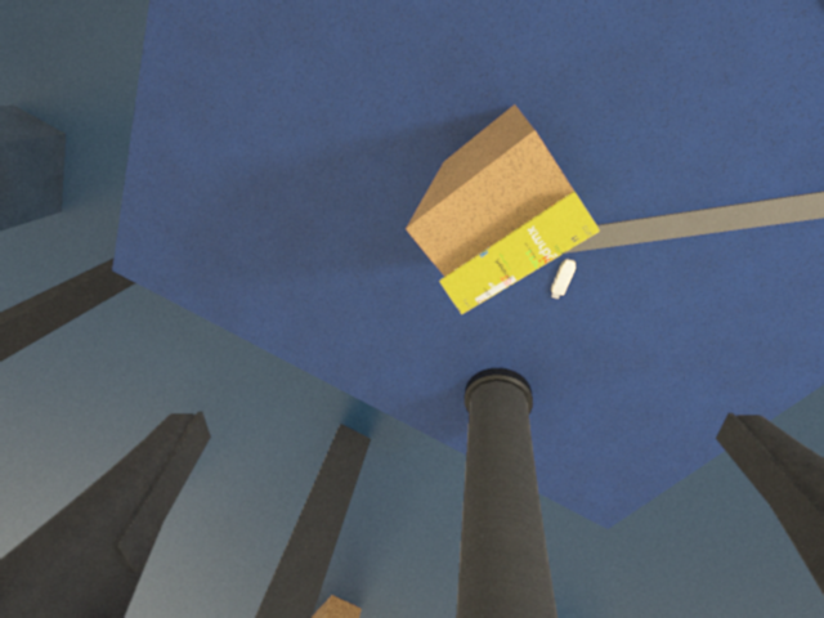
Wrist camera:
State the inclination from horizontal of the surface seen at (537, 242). 16°
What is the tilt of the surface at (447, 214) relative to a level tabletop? 0°
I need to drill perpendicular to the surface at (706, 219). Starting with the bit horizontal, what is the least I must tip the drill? 90°
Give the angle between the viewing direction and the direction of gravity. 31°
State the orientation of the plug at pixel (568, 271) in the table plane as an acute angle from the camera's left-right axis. 79°
